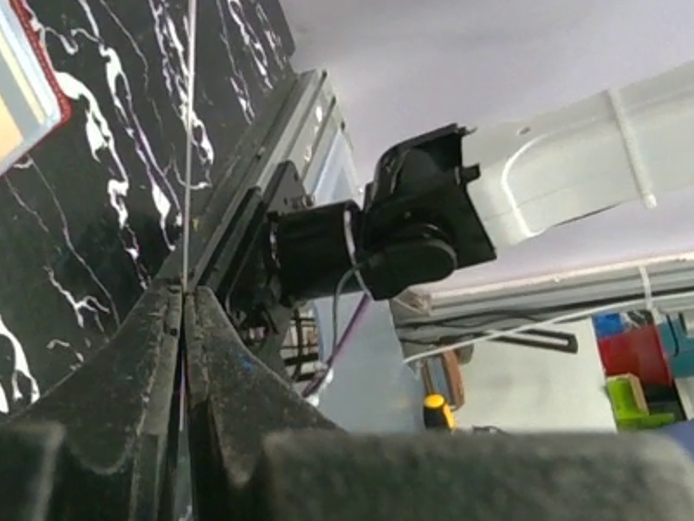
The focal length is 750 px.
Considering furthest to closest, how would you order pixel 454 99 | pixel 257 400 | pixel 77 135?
pixel 454 99, pixel 77 135, pixel 257 400

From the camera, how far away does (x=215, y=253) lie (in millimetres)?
451

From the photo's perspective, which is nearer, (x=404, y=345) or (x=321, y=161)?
(x=321, y=161)

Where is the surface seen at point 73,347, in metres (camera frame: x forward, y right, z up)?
(0.298, -0.113, -0.036)

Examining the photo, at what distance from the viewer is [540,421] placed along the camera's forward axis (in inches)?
124.44

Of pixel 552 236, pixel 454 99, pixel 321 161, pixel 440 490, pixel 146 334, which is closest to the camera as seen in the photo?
pixel 440 490

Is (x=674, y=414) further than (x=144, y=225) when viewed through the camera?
Yes

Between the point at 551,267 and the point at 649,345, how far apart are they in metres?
2.665

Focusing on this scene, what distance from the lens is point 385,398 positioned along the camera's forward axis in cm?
74.3

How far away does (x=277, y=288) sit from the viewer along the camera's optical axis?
0.505 meters

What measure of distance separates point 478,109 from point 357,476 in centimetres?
74.7

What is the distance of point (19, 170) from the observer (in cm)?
28.4

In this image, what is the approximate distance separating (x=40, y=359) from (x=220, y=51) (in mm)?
306

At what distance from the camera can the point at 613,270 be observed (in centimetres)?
80.8

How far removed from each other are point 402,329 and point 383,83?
0.274 m

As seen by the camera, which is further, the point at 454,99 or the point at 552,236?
the point at 552,236

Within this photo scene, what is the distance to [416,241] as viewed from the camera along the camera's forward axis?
1.507 feet

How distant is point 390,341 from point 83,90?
523 mm

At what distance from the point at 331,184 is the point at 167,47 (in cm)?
29.8

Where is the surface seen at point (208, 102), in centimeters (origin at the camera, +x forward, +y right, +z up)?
(47.7, -9.0, 10.3)

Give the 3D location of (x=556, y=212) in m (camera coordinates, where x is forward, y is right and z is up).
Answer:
(0.451, 0.114, 0.028)

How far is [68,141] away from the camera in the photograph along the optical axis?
0.320 metres

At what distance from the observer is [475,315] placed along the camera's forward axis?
849mm
